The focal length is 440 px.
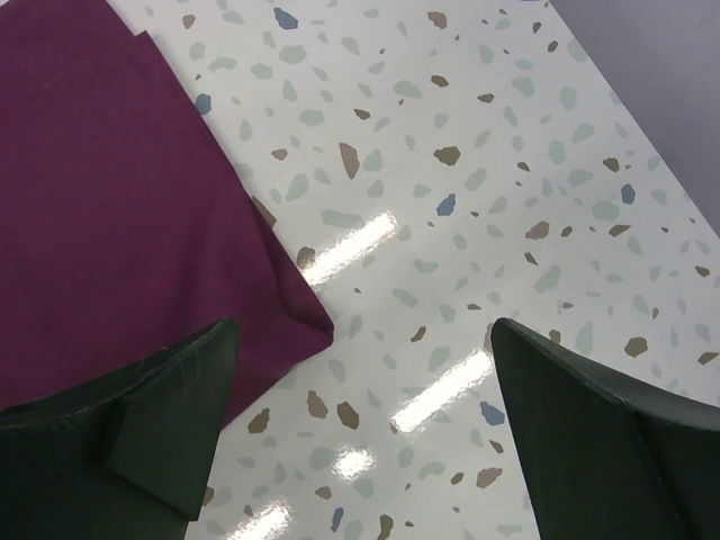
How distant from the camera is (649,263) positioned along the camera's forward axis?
1.110 feet

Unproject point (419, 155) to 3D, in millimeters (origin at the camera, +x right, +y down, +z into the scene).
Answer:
(37, -90, 328)

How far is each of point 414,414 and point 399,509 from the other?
0.065 meters

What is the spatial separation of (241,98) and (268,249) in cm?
11.3

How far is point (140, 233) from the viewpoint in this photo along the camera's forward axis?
0.990ft

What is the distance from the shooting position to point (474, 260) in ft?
1.068

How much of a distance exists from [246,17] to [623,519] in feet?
1.207

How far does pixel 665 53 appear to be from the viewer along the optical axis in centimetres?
32.6

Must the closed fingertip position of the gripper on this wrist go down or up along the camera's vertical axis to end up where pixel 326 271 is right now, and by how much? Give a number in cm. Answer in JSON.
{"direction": "up", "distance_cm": 2.2}

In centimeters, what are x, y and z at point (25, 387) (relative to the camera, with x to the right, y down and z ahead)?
(-22.4, 7.2, 28.5)

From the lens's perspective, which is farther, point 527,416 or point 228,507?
point 228,507

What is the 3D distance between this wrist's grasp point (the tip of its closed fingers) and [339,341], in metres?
0.165

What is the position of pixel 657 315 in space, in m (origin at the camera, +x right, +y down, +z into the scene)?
(0.221, 0.030, 0.335)

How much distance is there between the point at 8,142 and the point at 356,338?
27.4 centimetres

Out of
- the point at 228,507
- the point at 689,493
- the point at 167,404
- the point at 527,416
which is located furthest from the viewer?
the point at 228,507

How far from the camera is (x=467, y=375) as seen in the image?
31.7cm

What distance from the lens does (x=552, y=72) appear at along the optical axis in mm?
345

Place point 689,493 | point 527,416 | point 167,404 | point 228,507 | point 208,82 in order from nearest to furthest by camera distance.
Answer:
1. point 689,493
2. point 167,404
3. point 527,416
4. point 228,507
5. point 208,82

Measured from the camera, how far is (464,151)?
332 mm

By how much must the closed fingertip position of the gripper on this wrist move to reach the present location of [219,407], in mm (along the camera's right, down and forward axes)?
(-43, 21, -19)

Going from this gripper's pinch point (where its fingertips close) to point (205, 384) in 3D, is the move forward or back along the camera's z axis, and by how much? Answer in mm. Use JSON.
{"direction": "back", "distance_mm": 31}

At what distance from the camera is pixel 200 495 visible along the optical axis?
0.382 feet

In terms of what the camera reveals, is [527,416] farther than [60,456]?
Yes

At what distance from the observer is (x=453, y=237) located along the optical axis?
325 mm

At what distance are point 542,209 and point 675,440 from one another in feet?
0.971

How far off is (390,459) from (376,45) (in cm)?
30.3

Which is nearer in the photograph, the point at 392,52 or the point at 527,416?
the point at 527,416
